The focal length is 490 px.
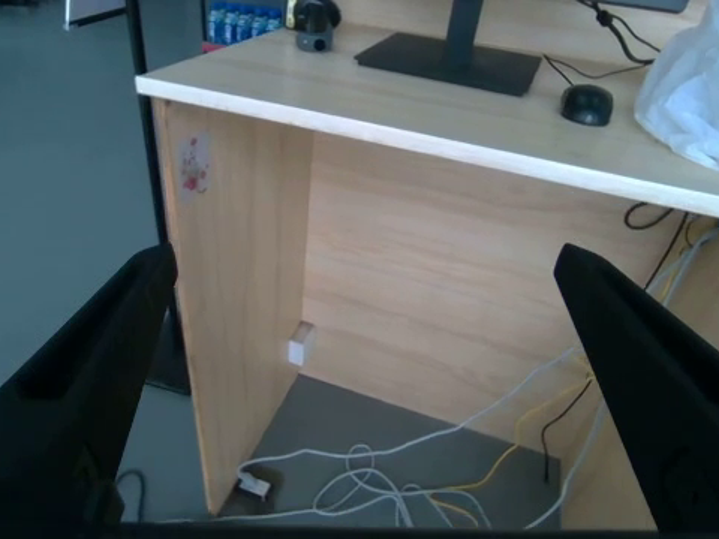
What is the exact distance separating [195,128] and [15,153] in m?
2.38

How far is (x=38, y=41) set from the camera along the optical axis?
3408 millimetres

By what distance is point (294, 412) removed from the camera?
1.30 m

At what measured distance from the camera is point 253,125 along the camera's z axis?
29.61 inches

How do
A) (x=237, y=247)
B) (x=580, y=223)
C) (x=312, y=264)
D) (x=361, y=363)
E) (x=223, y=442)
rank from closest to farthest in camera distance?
1. (x=237, y=247)
2. (x=580, y=223)
3. (x=223, y=442)
4. (x=312, y=264)
5. (x=361, y=363)

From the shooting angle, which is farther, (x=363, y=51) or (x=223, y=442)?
(x=223, y=442)

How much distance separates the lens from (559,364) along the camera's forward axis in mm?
1121

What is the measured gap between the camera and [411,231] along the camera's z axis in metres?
1.04

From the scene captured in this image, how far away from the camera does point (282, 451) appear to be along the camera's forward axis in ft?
4.02

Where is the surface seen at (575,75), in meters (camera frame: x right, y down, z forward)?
(0.301, -0.272, 0.709)

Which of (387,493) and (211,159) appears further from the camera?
(387,493)

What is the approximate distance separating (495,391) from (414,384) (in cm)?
20.7

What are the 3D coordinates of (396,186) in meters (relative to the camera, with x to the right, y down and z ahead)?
(0.069, -0.163, 0.993)

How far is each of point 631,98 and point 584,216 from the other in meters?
0.32

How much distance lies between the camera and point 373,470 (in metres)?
1.20

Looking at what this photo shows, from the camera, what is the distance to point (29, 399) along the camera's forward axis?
0.07 meters

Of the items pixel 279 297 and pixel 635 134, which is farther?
pixel 279 297

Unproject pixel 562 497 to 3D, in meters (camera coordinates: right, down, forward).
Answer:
(0.476, 0.542, 1.166)

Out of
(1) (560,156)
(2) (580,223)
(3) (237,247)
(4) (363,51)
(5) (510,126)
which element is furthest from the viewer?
(2) (580,223)

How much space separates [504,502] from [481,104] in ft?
3.22

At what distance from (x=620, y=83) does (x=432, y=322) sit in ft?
2.10

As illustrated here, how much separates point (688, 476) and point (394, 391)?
129.9 cm

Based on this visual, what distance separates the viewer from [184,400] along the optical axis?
134.7 cm
